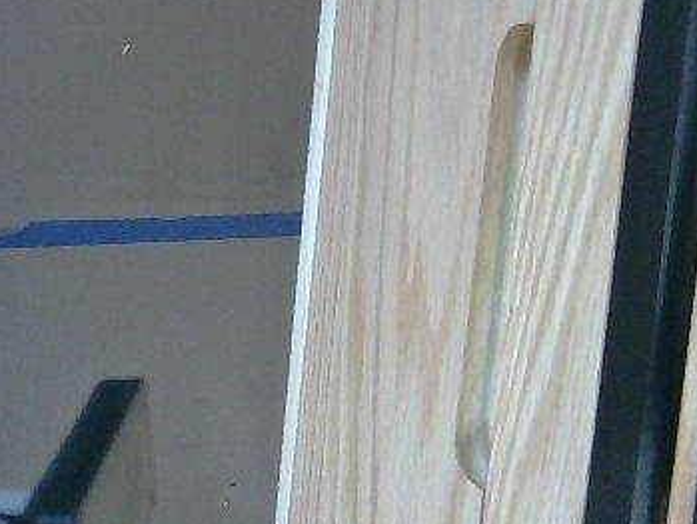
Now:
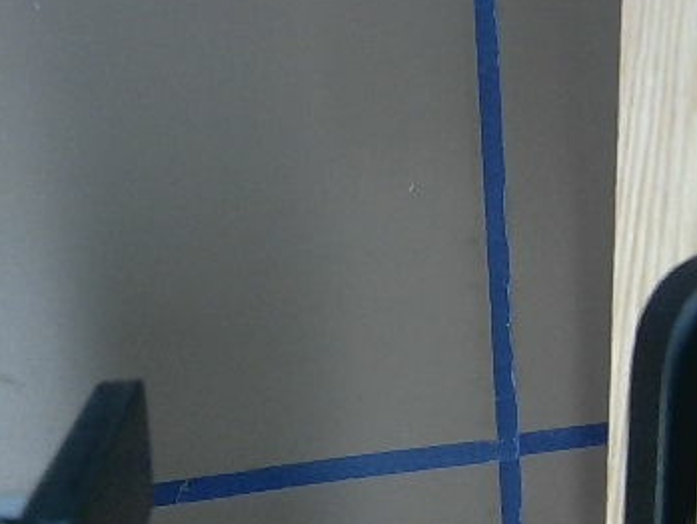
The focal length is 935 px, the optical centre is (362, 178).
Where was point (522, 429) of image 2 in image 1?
out of view
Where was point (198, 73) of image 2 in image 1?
out of view
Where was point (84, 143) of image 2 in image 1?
out of view
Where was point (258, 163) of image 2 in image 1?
out of view
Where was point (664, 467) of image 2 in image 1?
moved
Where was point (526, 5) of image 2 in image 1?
out of view
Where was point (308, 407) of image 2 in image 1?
out of view
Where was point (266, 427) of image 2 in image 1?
out of view
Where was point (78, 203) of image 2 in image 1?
out of view
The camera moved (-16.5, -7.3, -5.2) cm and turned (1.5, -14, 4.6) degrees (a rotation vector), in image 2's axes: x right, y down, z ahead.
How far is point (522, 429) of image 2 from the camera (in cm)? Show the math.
Match in image 1: out of view, so can't triangulate
Depth ≈ 40.3 cm
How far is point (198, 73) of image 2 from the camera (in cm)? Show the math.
Match in image 1: out of view, so can't triangulate
Depth ≈ 37.3 cm
